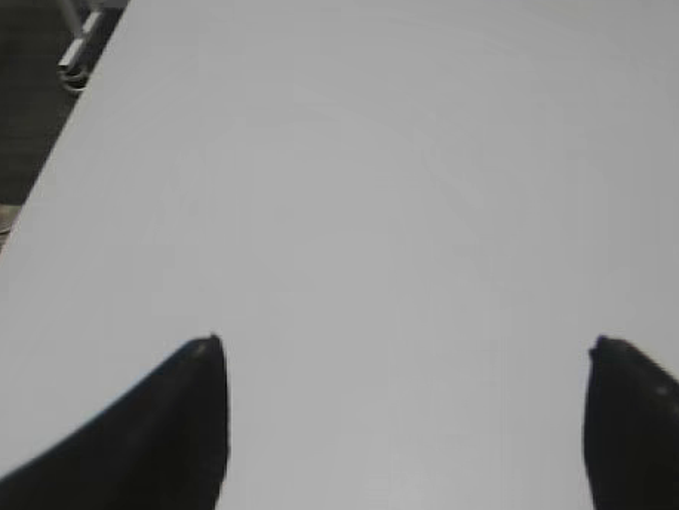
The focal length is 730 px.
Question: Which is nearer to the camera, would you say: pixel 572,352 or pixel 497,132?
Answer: pixel 572,352

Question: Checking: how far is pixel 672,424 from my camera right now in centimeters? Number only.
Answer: 8.8

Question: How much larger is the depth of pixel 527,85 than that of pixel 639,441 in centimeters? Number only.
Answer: 42.3

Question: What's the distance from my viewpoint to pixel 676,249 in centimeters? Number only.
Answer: 41.7

